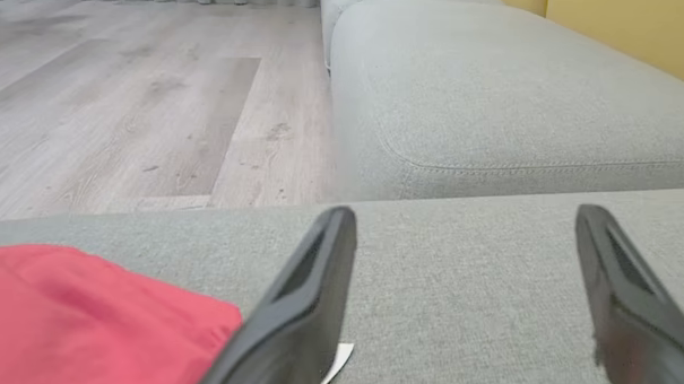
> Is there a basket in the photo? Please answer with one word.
No
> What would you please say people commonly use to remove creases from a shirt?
A clothes iron
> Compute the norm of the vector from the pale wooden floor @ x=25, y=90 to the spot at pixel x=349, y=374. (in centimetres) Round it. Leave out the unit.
198
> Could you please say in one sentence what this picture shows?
The picture shows two dark gripper fingers above a light grey fabric surface, with a red cloth-like item at the lower left and a pale wooden floor beyond.
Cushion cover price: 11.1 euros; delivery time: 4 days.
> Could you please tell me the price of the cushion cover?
11.1 euros
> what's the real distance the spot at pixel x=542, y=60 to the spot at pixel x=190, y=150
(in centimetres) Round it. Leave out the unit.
94
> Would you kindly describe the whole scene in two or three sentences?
A gripper with two dark fingers is held over grey upholstered furniture, with something red and soft-looking at the lower left and a small piece of something white beside the left finger. Another grey cushioned section extends into the background at the right, with something yellow at the top right corner. A pale wood-look floor fills the upper left.
